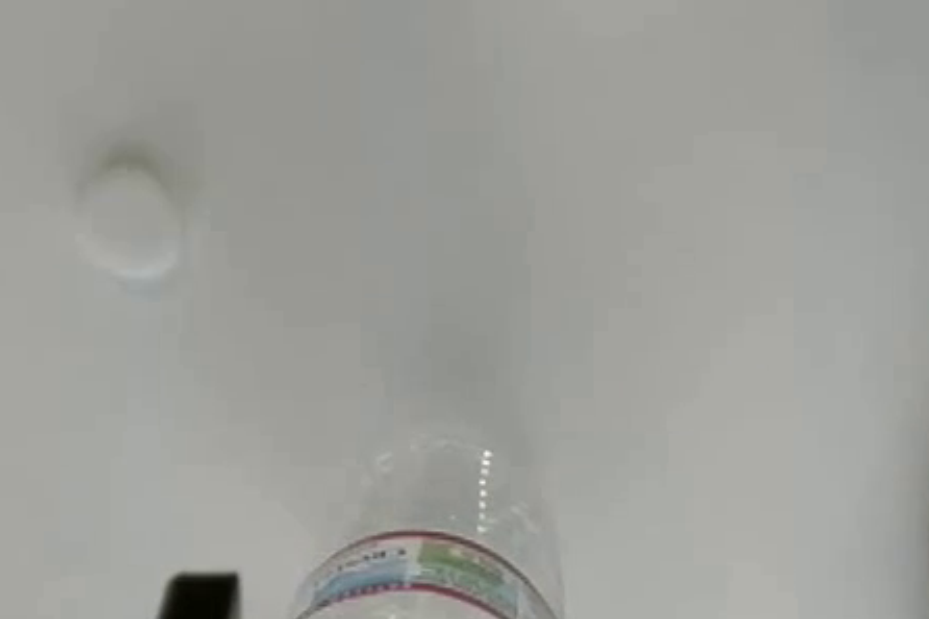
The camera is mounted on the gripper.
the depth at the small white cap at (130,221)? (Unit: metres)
0.417

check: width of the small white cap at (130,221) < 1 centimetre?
No

